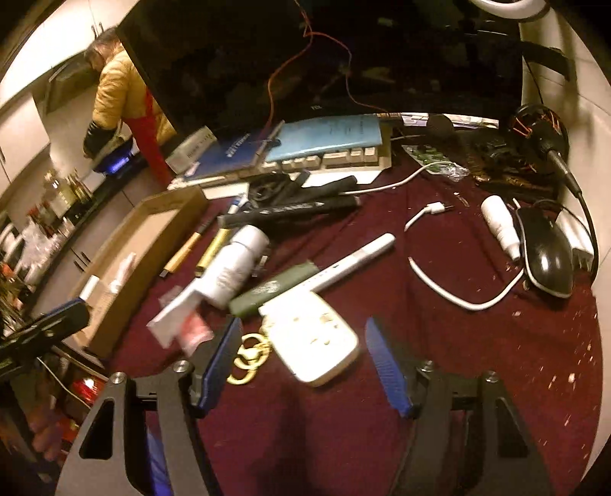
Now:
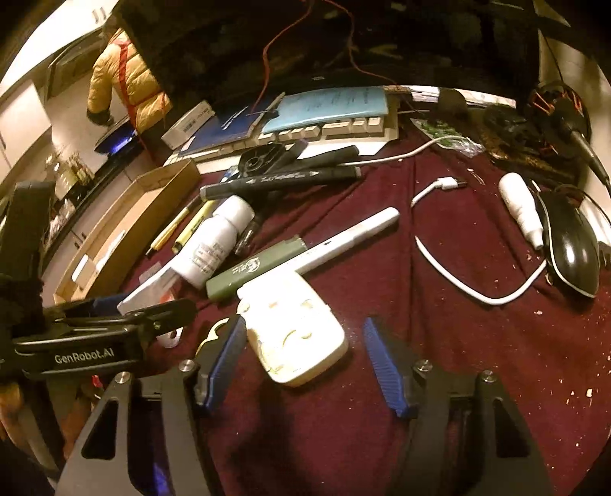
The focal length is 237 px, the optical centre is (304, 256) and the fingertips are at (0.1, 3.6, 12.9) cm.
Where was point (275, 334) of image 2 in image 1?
[298, 343]
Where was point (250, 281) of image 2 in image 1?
[270, 300]
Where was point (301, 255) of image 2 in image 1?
[314, 277]
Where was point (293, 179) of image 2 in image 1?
[302, 209]
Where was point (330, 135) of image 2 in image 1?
[330, 164]
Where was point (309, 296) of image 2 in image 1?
[326, 310]
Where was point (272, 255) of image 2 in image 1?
[288, 277]
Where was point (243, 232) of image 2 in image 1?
[259, 257]
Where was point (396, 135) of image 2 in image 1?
[390, 163]
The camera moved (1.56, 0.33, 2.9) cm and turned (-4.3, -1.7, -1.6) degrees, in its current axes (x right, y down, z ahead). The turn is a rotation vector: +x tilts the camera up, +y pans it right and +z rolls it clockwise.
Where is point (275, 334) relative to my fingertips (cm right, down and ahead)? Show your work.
Match in image 1: (298, 343)
Lens distortion: small
With the camera's turn undone = (298, 343) rotated by (4.3, 1.7, 1.6) degrees = (303, 323)
Parallax in x = 303 - 275 = 28 px
Pixels from centre = 303 - 304 = -1 px
Depth = (focal length · move right - pixels from centre · move ahead) / parallax = (237 · 1.56 - (-1) · 2.9) / 28 = (369.72 - (-2.9)) / 28 = 372.62 / 28 = 13.3 cm
Right of the camera ≈ -1.7 cm
Down from the camera ≈ 4.6 cm
From the fingertips = (right, down, depth) - fingertips = (-1.7, 4.6, 13.3) - (0.1, 3.6, 12.9) = (-1.8, 1.0, 0.4) cm
Between the fingers? yes
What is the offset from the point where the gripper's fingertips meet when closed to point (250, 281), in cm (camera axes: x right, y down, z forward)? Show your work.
Match in image 1: (270, 300)
Lens distortion: small
With the camera's turn undone = (270, 300) rotated by (4.3, 1.7, 1.6) degrees = (277, 281)
Parallax in x = 277 - 250 = 27 px
Pixels from centre = 277 - 304 = -27 px
Depth = (focal length · move right - pixels from centre · move ahead) / parallax = (237 · 1.56 - (-27) · 2.9) / 27 = (369.72 - (-78.3)) / 27 = 448.02 / 27 = 16.6 cm
Right of the camera = (x - centre x) · depth / focal length = (250 - 304) · 16.6 / 237 = -3.8 cm
Down from the camera = (y - centre y) · depth / focal length = (281 - 256) · 16.6 / 237 = 1.8 cm
From the fingertips = (right, down, depth) - fingertips = (-3.8, 1.8, 16.6) - (0.1, 3.6, 12.9) = (-3.9, -1.8, 3.7) cm
Between the fingers? no
